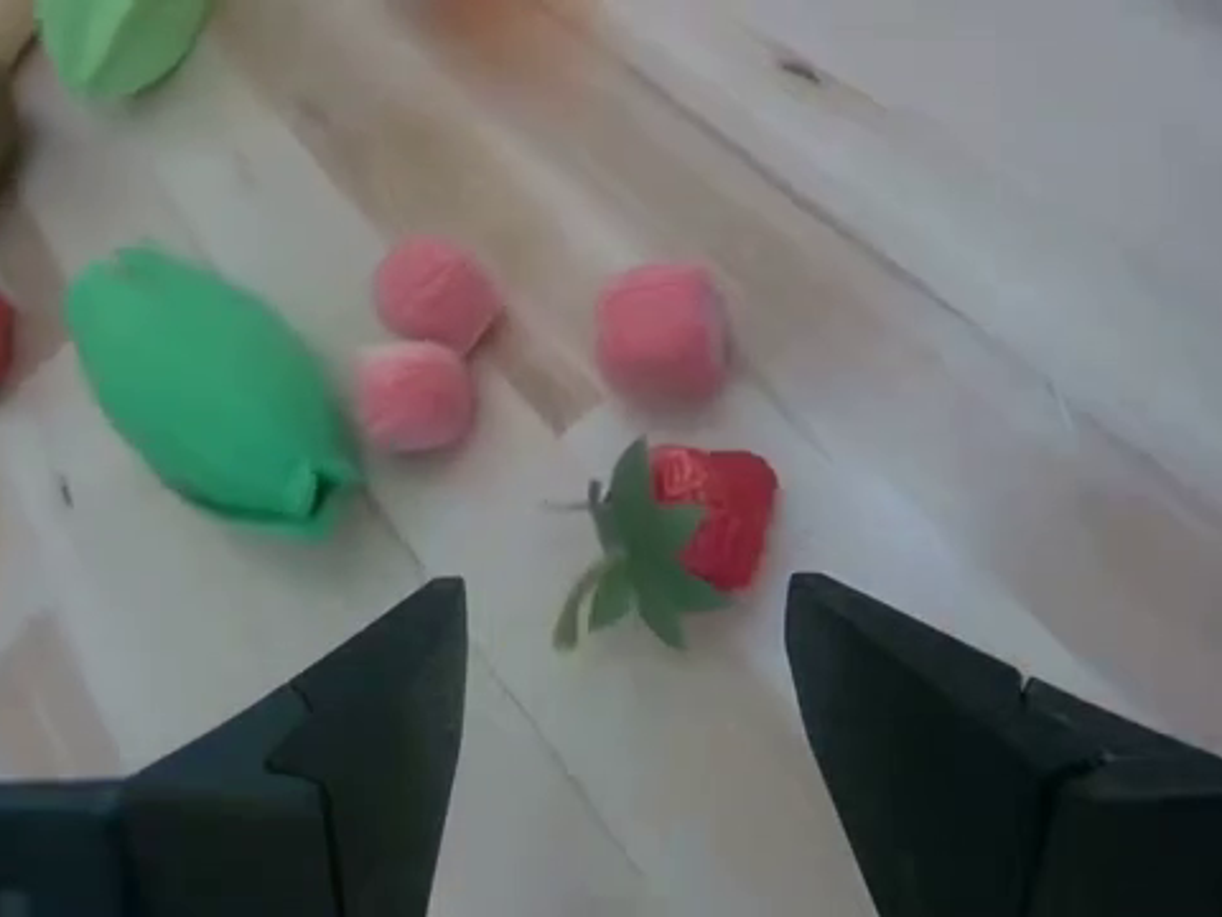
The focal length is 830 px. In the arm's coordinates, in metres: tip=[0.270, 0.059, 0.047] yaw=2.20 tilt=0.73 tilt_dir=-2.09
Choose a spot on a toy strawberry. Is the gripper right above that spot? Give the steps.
Toy strawberry: at (688, 520)
Spot straight below the gripper: (714, 643)
Offset right in the image: about 0.002 m
Offset up in the image: about 0.020 m
Image right, in the arm's axes = (cos(yaw), sin(yaw)) = (cos(2.20), sin(2.20)) = (-0.589, 0.808)
Image up, in the arm's axes = (-sin(yaw), cos(yaw)) = (-0.808, -0.589)
Move = offset right * image right + offset up * image up = 0.002 * (-0.589, 0.808) + 0.020 * (-0.808, -0.589) = (-0.017, -0.010) m
New position = tip + move = (0.270, 0.059) + (-0.017, -0.010) = (0.253, 0.049) m
Length of the move = sqrt((-0.017)^2 + (-0.010)^2) = 0.01972 m
Lined up (within 0.02 m)? 0.01972 < 0.02, so yes
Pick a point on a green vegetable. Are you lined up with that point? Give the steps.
Green vegetable: at (204, 383)
Spot straight below the gripper: (714, 643)
Offset right in the image: about -0.103 m
Offset up in the image: about 0.057 m
Image right, in the arm's axes = (cos(yaw), sin(yaw)) = (cos(2.20), sin(2.20)) = (-0.589, 0.808)
Image up, in the arm's axes = (-sin(yaw), cos(yaw)) = (-0.808, -0.589)
Move = offset right * image right + offset up * image up = -0.103 * (-0.589, 0.808) + 0.057 * (-0.808, -0.589) = (0.015, -0.117) m
New position = tip + move = (0.270, 0.059) + (0.015, -0.117) = (0.285, -0.058) m
Length of the move = sqrt(0.015^2 + (-0.117)^2) = 0.118 m
Lined up (within 0.02 m)? 0.118 >= 0.02, so no
